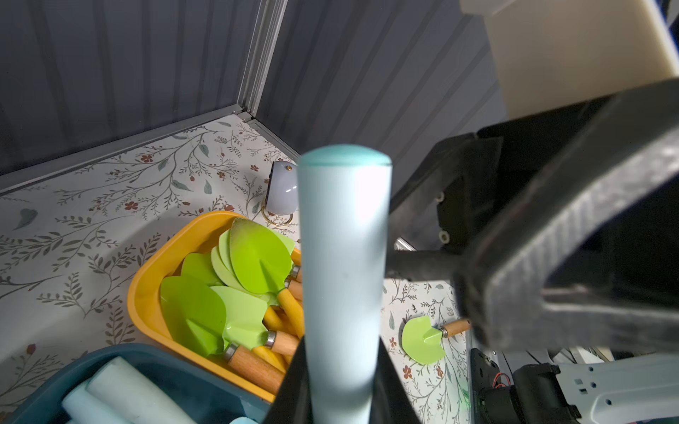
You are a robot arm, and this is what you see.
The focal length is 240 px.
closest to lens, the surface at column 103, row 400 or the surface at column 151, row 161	The surface at column 103, row 400.
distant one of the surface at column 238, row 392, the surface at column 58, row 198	The surface at column 58, row 198.
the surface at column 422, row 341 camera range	44.6 cm.
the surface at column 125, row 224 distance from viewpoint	31.6 cm.
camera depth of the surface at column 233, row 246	31.5 cm.
